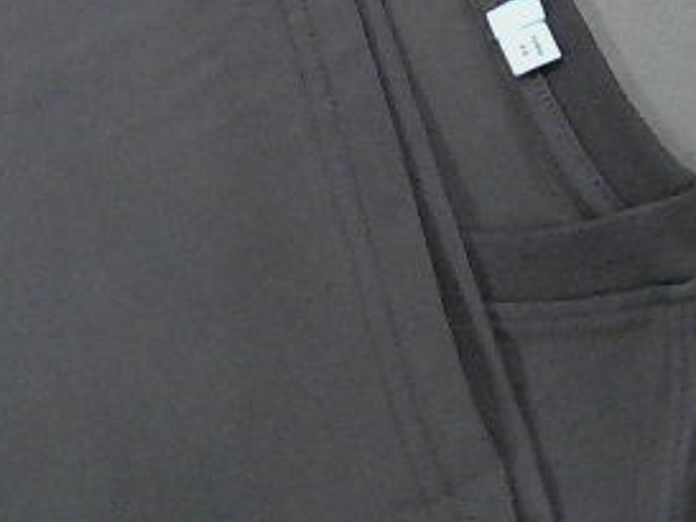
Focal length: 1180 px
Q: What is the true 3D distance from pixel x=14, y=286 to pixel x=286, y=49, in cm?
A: The straight-line distance between pixel x=14, y=286 and pixel x=286, y=49 is 9.9 cm.
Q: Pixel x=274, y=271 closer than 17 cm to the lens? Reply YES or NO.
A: NO.
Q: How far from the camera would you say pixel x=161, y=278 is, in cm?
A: The estimated depth of pixel x=161, y=278 from the camera is 30.9 cm.
